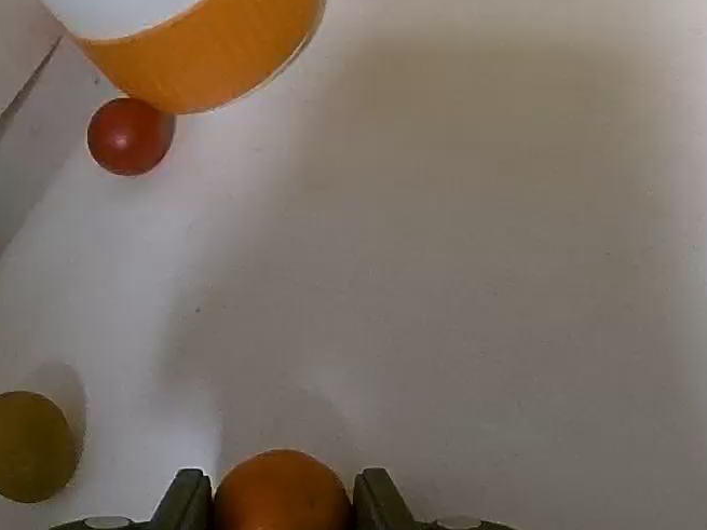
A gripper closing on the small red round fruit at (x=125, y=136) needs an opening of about 0.026 metres.
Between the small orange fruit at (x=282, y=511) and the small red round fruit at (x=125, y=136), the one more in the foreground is the small orange fruit.
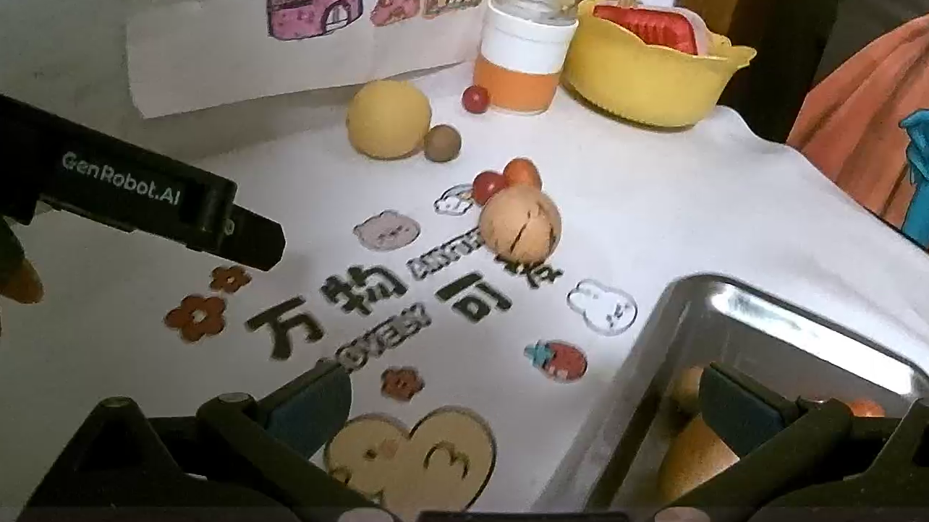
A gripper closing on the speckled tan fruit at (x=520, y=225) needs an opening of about 0.047 metres.
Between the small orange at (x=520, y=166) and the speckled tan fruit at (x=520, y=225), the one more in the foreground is the speckled tan fruit.
